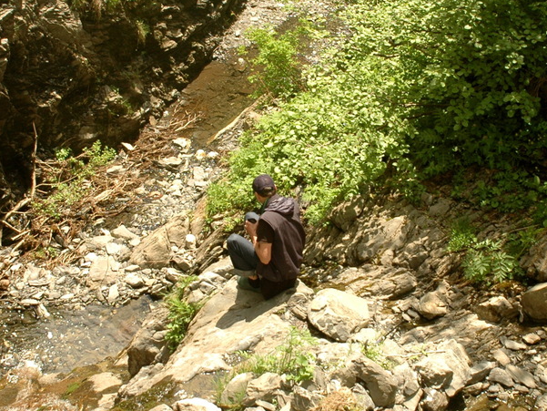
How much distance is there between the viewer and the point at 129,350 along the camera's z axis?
779 cm

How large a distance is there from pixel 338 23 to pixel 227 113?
2.82 metres

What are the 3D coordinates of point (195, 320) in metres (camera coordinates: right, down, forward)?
(-0.88, 1.29, 7.64)

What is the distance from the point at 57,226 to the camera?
10.5 metres

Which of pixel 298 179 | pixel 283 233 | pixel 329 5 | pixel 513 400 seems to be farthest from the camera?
pixel 329 5

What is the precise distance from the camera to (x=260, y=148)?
9.40 metres

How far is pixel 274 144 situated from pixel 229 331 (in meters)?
3.21

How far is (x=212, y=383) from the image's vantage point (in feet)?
19.9

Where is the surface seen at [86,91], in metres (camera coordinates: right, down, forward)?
(-3.28, -2.00, 11.93)

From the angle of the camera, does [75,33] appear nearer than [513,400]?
No

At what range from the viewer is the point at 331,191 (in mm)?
8007

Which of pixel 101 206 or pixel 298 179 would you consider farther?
pixel 101 206

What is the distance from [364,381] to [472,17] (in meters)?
3.94

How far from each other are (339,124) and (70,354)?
439 centimetres

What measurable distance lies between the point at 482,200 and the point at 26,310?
20.2 ft

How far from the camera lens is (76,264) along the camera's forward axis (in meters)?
10.00

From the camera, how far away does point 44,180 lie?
36.1ft

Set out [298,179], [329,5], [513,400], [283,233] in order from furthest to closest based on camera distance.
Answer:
[329,5], [298,179], [283,233], [513,400]

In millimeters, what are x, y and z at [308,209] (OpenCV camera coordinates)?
(430, 43, 8176)

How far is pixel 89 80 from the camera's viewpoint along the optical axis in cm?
1184

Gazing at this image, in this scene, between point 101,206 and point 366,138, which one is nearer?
point 366,138

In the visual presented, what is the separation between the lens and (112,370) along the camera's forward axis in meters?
7.97

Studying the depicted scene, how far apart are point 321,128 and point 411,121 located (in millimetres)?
1420
